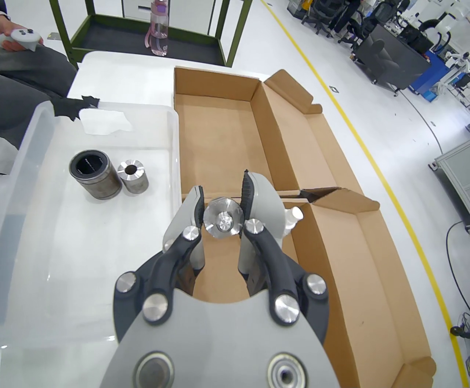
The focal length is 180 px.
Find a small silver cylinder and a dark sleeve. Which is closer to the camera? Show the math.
Small silver cylinder: at (133, 177), depth ≈ 27.0 cm
Dark sleeve: at (94, 175), depth ≈ 23.8 cm
Comparison: 23.8 < 27.0
Closer: dark sleeve
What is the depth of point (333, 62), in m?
2.560
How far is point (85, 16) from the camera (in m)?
1.487
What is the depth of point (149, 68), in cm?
46.6
